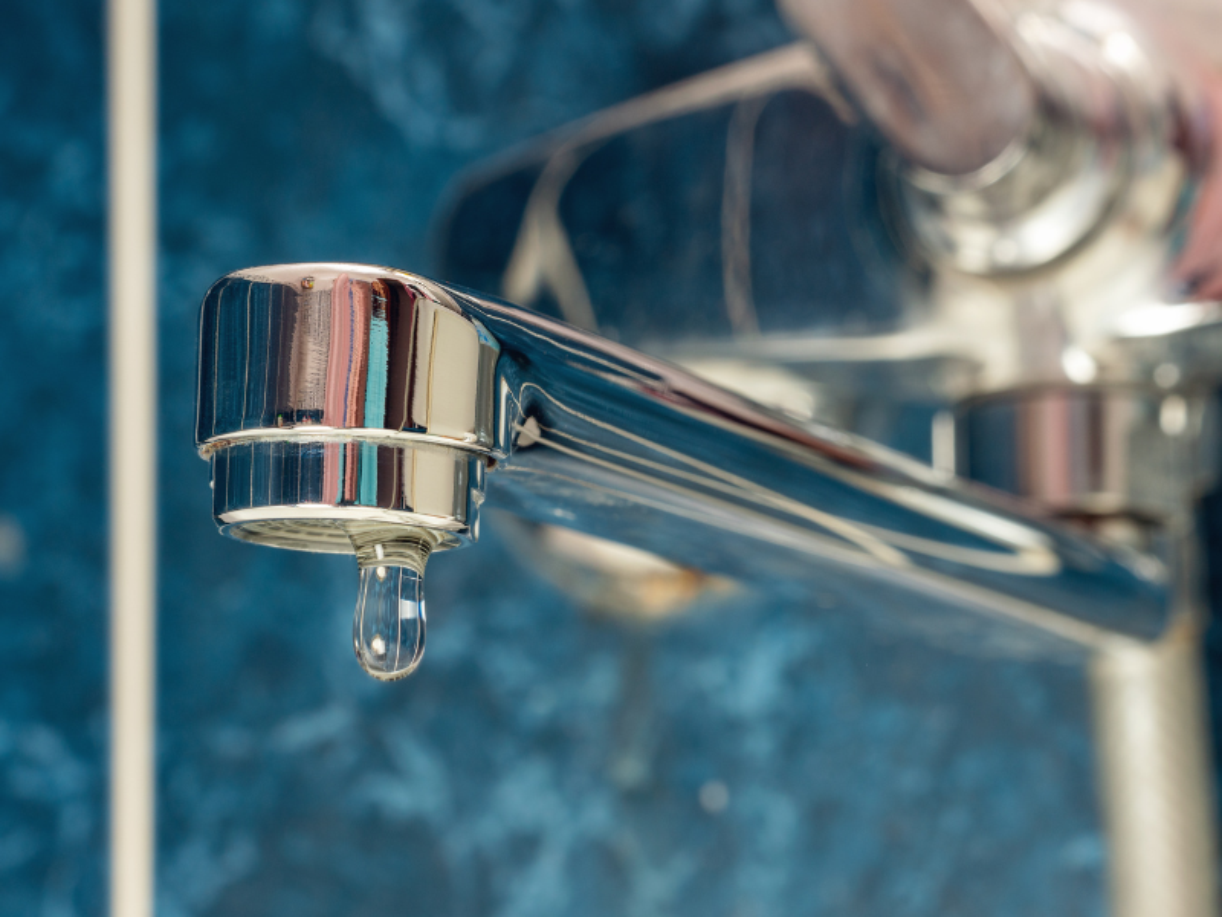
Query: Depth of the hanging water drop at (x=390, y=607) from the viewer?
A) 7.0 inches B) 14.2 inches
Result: A
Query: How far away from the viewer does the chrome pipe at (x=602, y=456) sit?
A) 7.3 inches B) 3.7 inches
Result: A
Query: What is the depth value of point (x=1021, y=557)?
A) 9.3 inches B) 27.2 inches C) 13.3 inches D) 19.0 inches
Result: A
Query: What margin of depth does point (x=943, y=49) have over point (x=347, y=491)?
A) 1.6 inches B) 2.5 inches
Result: B
